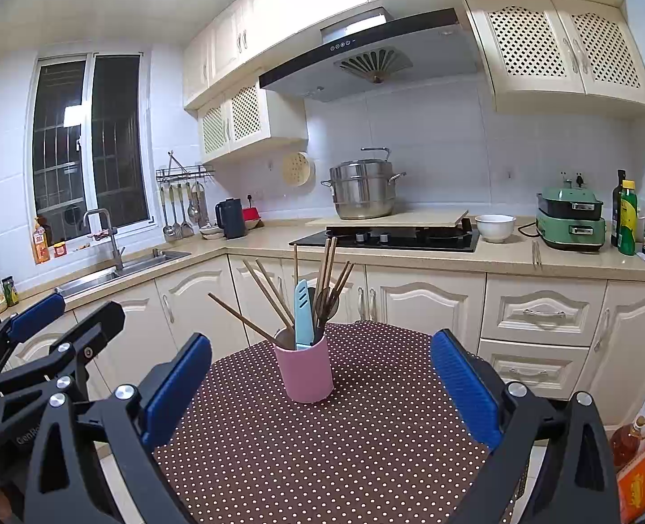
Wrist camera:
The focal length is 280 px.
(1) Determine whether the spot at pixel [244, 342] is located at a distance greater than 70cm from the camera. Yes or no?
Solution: yes
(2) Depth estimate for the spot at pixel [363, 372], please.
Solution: The spot at pixel [363, 372] appears at a camera distance of 45.1cm.
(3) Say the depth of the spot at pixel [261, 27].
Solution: The spot at pixel [261, 27] sits 100.1cm from the camera.
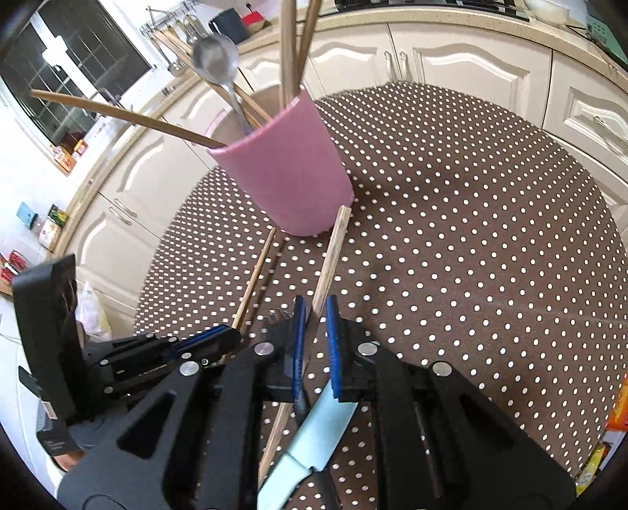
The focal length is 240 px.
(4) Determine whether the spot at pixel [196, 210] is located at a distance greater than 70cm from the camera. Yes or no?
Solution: no
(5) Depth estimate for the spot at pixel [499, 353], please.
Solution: The spot at pixel [499, 353] appears at a camera distance of 10.6cm.
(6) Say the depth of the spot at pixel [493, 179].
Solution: The spot at pixel [493, 179] sits 16.1cm from the camera.
